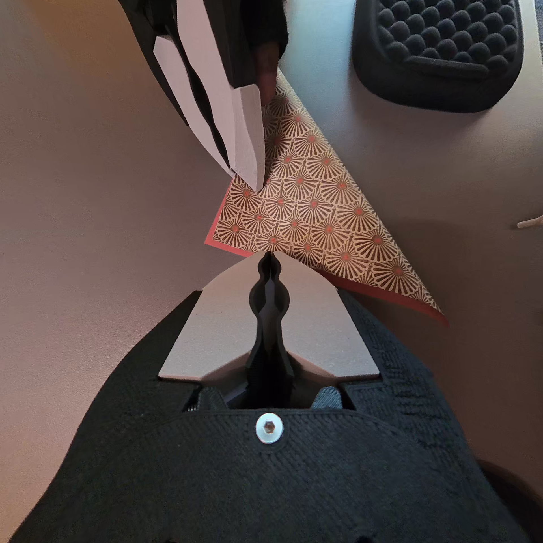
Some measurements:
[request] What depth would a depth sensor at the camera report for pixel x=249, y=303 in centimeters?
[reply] Looks like 8.8 cm.
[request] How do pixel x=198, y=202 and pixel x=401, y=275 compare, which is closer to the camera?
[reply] Should be pixel x=401, y=275.
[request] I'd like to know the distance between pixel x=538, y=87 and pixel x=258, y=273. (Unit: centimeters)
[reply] They're about 28.2 cm apart.
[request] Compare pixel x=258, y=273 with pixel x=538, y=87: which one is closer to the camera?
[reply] It's pixel x=258, y=273.
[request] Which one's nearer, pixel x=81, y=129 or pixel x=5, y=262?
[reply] Pixel x=5, y=262, by the look of it.
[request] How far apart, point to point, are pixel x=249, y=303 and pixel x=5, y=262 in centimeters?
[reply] Straight line: 16.7 cm.
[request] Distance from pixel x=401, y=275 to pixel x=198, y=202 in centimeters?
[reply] roughly 13.1 cm
